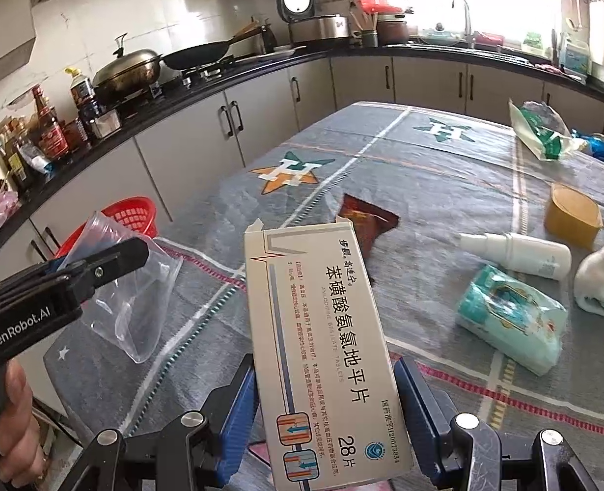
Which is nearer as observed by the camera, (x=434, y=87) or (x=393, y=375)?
(x=393, y=375)

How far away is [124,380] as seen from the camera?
180mm

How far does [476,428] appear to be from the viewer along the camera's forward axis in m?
0.06

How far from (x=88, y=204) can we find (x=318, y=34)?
1.36 meters

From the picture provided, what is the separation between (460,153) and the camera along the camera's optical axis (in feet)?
1.20

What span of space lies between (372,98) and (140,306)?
1.58m

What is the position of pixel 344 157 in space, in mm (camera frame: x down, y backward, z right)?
(-118, -385, 55)

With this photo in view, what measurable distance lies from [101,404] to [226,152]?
1.05m

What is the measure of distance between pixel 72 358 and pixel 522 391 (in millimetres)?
356

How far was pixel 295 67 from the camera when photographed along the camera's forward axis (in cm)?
124.6

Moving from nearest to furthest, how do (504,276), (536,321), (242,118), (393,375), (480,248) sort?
(393,375), (536,321), (504,276), (480,248), (242,118)

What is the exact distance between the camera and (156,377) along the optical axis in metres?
0.18

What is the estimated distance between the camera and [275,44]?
1.55m

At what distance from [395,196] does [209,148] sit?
2.955 feet

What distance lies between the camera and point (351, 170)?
1.155 ft

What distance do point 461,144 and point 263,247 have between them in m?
0.39

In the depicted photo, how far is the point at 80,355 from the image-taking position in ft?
0.67

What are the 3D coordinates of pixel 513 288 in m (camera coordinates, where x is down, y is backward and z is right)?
(0.026, -0.169, 0.146)

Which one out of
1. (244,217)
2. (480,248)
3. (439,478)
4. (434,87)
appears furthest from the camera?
(434,87)

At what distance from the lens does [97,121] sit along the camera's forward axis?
2.267ft

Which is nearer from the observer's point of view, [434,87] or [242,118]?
[242,118]

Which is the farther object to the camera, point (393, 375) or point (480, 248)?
point (480, 248)

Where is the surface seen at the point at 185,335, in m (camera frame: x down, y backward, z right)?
(0.063, -0.201, -0.086)
